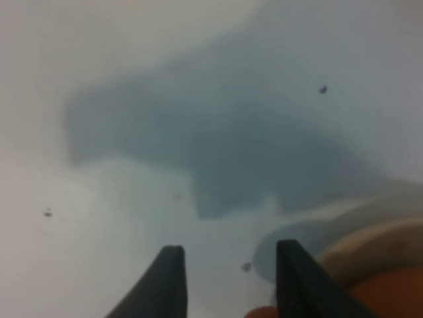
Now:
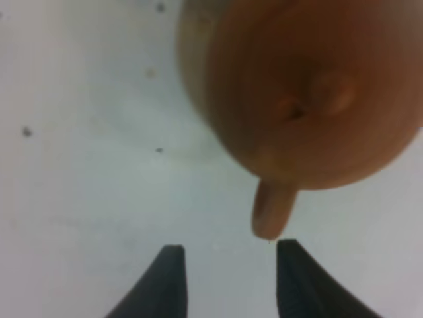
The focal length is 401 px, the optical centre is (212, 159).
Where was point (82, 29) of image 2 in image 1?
[126, 244]
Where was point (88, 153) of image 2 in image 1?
out of view
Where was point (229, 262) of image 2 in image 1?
out of view
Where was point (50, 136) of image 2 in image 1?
out of view
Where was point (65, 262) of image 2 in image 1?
out of view
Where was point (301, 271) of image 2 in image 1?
on the gripper
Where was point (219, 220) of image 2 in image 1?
out of view
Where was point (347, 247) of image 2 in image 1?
out of view
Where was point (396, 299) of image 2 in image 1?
out of view
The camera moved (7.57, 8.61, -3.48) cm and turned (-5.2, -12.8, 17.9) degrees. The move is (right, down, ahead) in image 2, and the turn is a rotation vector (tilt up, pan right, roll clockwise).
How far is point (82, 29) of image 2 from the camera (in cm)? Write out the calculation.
Same point in image 1: (126, 244)
Lens distortion: small
Corrected for the turn = (126, 244) rotated by (5.2, 12.8, -17.9) degrees = (240, 214)
Parallax in y = 214 − 29 = 185 px
Pixels from centre = 214 − 159 = 55 px
Depth = (focal length × move down − pixels from centre × move ahead) / parallax = (401 × 8.61 − 55 × (-3.48)) / 185 = (3452.61 − (-191.4)) / 185 = 3644.01 / 185 = 19.7 cm
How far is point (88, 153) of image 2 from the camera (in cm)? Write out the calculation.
Same point in image 1: out of view, so can't triangulate
Depth ≈ 22.5 cm
